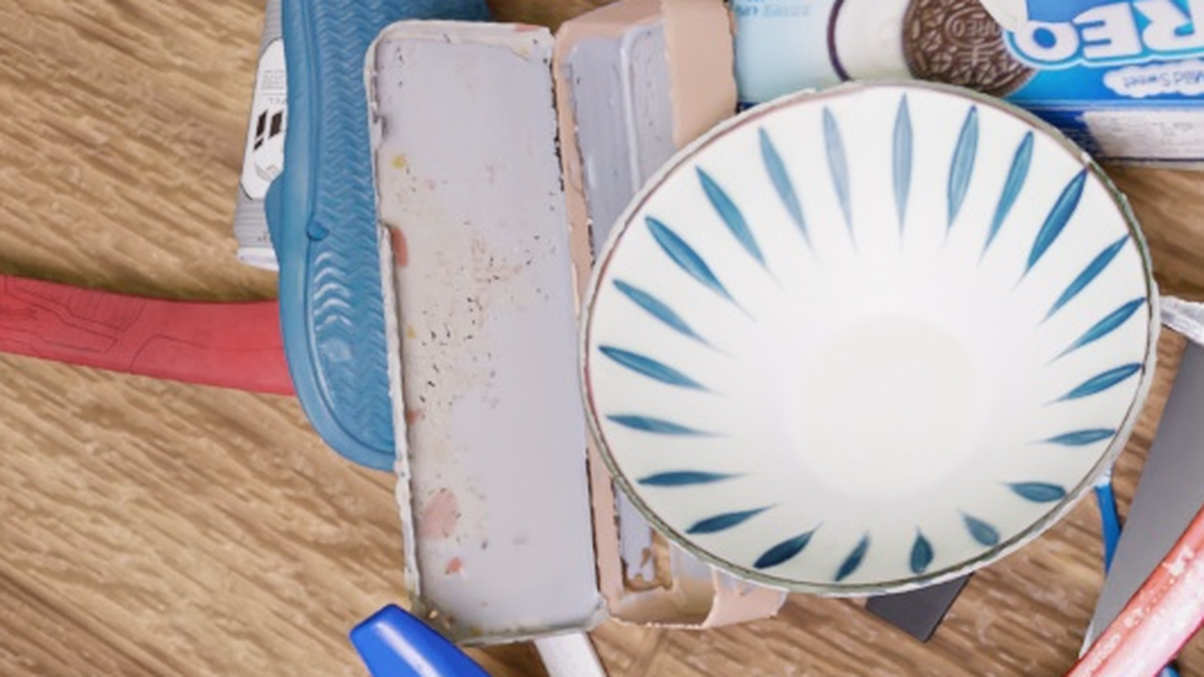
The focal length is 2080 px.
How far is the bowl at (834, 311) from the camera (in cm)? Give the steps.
Endpoints: (581, 340), (1157, 340)
Actual size ≈ 18.2 cm
Apparent size = 1157 − 581 = 576 px
Depth = focal length × actual size ÷ apparent size = 2080 × 18.2 ÷ 576 = 65.7 cm
